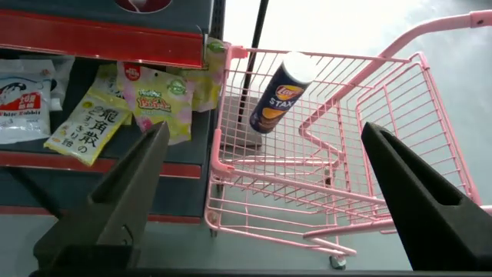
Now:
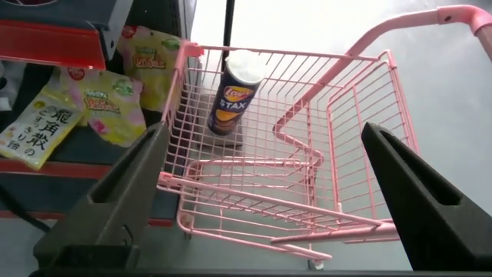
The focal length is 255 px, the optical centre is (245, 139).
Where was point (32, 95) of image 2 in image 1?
[80, 96]
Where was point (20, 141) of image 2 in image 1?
[73, 139]
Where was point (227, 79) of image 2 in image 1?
[282, 79]
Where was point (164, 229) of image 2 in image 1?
[192, 227]
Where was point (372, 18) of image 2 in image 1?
[381, 22]
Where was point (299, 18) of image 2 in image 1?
[311, 22]
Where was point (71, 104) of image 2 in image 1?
[116, 104]
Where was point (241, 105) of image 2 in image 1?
[289, 103]
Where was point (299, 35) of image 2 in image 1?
[311, 38]
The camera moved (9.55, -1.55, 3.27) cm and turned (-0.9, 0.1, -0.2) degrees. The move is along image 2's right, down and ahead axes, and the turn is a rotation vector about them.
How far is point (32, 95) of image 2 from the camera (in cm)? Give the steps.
Same point in image 1: (80, 96)
Lens distortion: small
Corrected for the turn = (80, 96) rotated by (0.9, -0.1, 0.2) degrees = (79, 91)
Disparity in x = 79 − 32 = 47 px
Pixels from centre = 79 − 245 = -166 px
Depth = (focal length × move right − pixels from centre × move ahead) ÷ disparity = (255 × 9.55 − (-166) × 3.27) ÷ 47 = (2435.25 − (-542.82)) ÷ 47 = 2978.07 ÷ 47 = 63.4 cm
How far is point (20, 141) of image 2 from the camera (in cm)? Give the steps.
Same point in image 1: (73, 139)
Lens distortion: small
Corrected for the turn = (73, 139) rotated by (0.9, -0.1, 0.2) degrees = (72, 134)
Disparity in x = 72 − 20 = 52 px
Pixels from centre = 72 − 245 = -173 px
Depth = (focal length × move right − pixels from centre × move ahead) ÷ disparity = (255 × 9.55 − (-173) × 3.27) ÷ 52 = (2435.25 − (-565.71)) ÷ 52 = 3000.96 ÷ 52 = 57.7 cm
